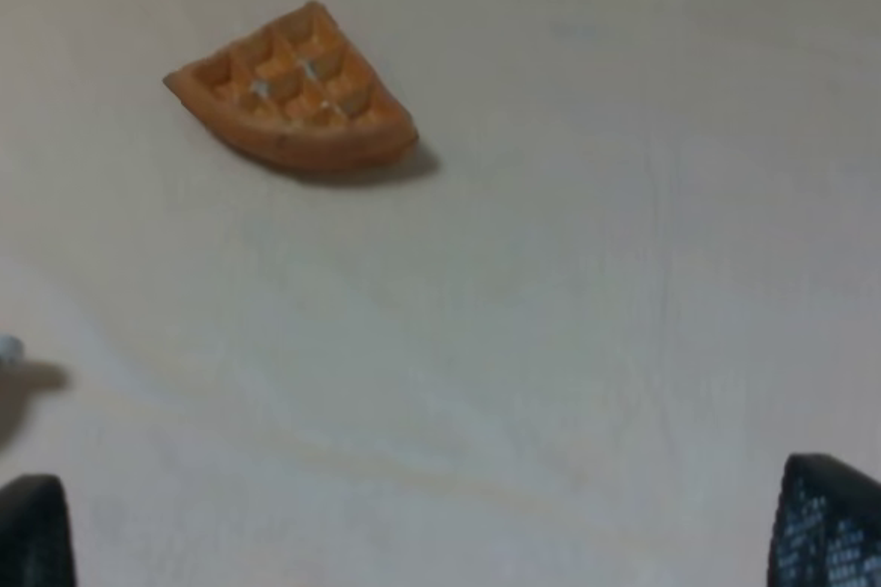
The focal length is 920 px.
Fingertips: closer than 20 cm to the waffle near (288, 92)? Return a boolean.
False
